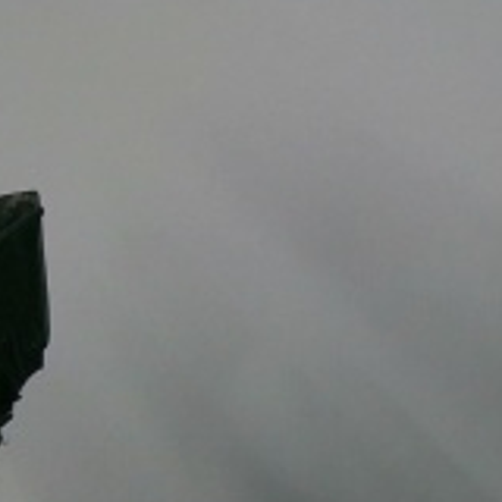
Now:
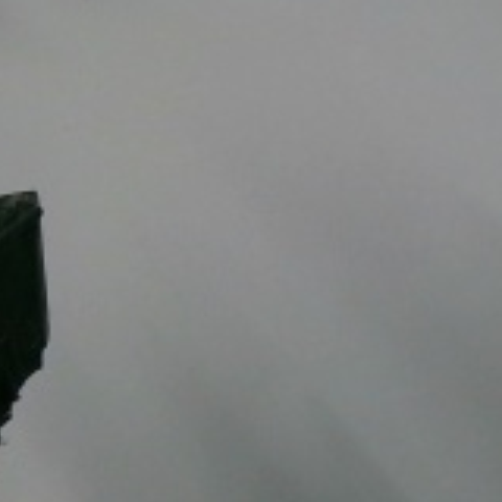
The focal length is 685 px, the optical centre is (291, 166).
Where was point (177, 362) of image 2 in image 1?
[106, 334]
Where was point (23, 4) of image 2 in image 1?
out of view
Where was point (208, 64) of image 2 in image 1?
[140, 28]
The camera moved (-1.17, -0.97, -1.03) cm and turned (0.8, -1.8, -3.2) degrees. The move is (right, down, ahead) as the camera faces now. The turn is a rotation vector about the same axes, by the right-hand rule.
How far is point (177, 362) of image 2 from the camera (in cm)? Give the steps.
Same point in image 1: (106, 334)
Lens distortion: small
Corrected for the turn = (106, 334) rotated by (-0.8, 1.8, 3.2) degrees = (119, 333)
Shift in x = 119 - 177 = -58 px
Pixels from centre = 119 - 291 = -172 px
Depth = (focal length × move right - pixels from centre × move ahead) / shift = (685 × (-1.17) - (-172) × (-1.03)) / (-58) = (-801.45 - 177.16) / (-58) = -978.61 / (-58) = 16.9 cm
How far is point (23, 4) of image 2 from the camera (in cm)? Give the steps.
Same point in image 1: out of view, so can't triangulate
Estimated depth ≈ 27.9 cm
